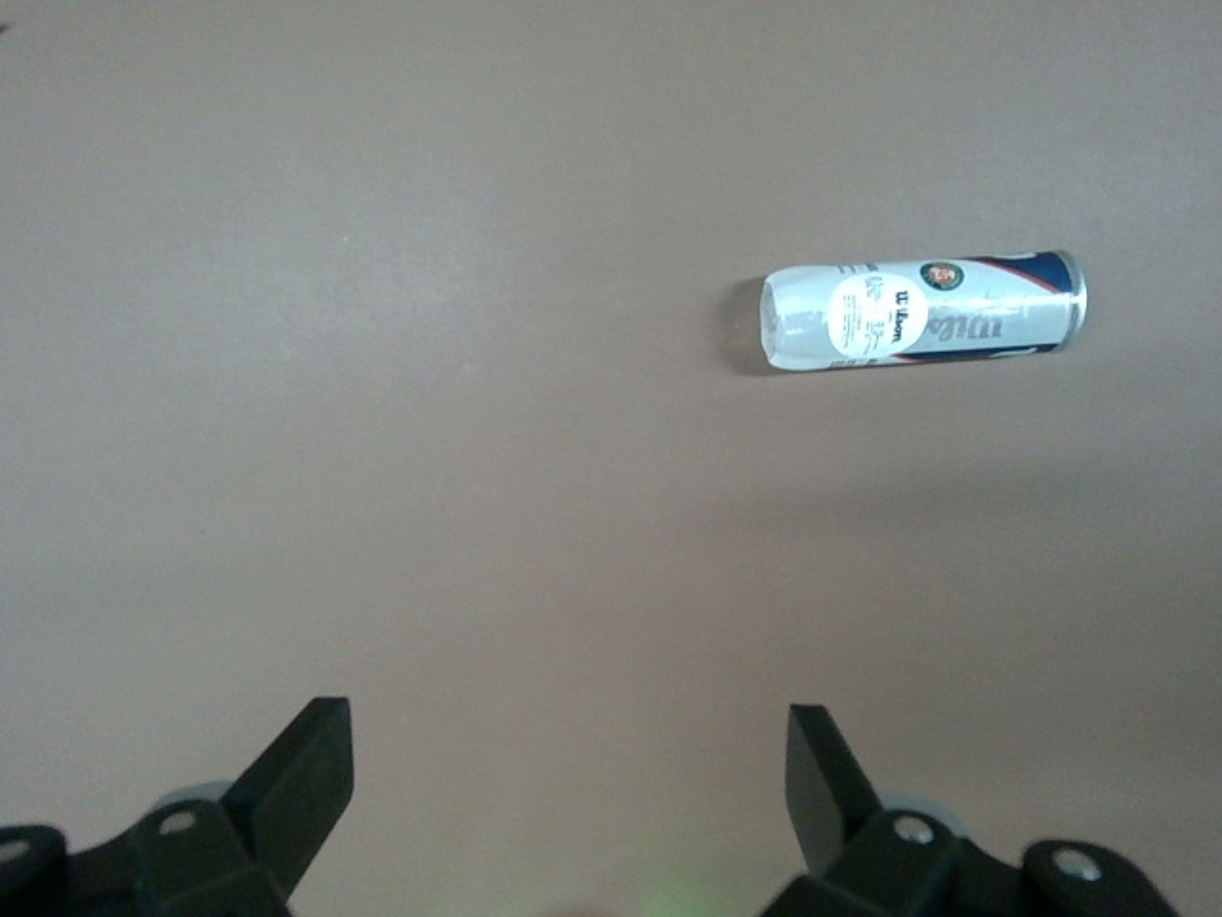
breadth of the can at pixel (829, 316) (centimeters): 7.1
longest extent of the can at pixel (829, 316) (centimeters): 23.8
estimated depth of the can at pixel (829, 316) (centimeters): 51.4
